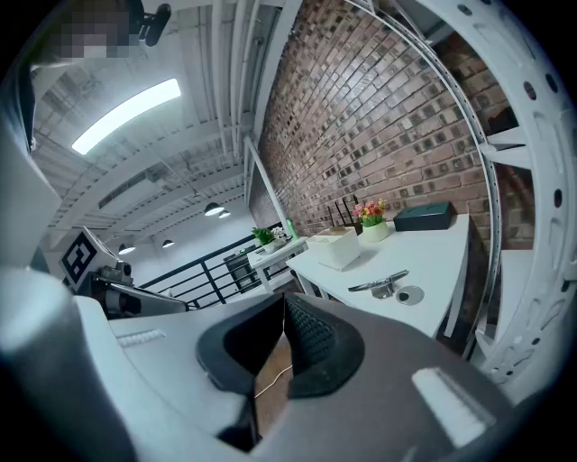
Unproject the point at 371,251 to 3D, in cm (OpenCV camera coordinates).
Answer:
(34.3, 8.9, 50.8)

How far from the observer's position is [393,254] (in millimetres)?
410

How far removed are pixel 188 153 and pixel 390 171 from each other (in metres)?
3.008

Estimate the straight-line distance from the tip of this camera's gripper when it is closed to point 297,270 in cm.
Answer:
60.1

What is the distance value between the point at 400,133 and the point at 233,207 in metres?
4.654

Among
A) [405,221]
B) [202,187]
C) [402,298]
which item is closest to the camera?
[402,298]

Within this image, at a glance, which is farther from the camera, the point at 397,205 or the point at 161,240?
the point at 161,240

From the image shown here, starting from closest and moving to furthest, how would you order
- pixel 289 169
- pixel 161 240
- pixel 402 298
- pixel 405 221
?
pixel 402 298, pixel 405 221, pixel 289 169, pixel 161 240

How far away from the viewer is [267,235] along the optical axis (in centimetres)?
126.8

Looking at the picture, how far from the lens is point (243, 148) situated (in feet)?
7.508

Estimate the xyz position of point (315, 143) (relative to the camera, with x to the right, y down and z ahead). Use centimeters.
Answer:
(21.0, -69.0, 96.7)

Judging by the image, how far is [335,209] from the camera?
1.122 m

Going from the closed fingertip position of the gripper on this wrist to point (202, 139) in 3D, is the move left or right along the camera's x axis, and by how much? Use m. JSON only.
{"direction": "left", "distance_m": 1.244}

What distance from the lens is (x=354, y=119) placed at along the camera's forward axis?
59.9 cm

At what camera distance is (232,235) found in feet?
14.504

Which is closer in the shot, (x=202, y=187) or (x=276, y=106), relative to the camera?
(x=276, y=106)

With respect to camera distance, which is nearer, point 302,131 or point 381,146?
point 381,146

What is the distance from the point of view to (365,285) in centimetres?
33.0

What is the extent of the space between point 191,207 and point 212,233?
3.685ft

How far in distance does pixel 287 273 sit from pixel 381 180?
70.64 inches

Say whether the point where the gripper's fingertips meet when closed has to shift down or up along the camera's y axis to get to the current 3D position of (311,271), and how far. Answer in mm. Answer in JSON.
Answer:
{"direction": "down", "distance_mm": 134}

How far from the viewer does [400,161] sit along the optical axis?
507mm

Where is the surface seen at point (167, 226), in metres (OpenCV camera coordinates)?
(-4.059, -0.126, 3.674)

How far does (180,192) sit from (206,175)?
81.1cm

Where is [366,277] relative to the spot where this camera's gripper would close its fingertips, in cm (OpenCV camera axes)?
(25.0, 9.6, 27.3)

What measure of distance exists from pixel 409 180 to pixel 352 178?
1.240ft

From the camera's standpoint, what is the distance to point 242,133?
75.15 inches
